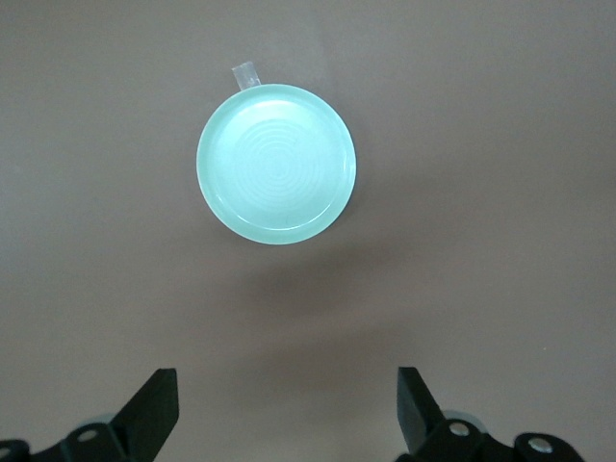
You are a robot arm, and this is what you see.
Would you mind estimating how wide the plate is? Reply in plain English.
=> That'd be about 18.4 centimeters.
